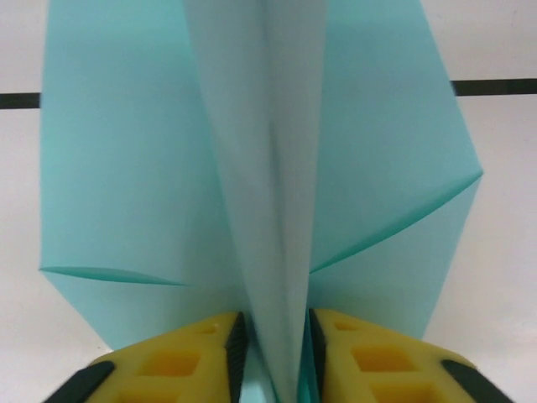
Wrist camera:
tip-to-paper at (187, 113) offset: left: 2 centimetres; up: 6 centimetres; forward: 2 centimetres
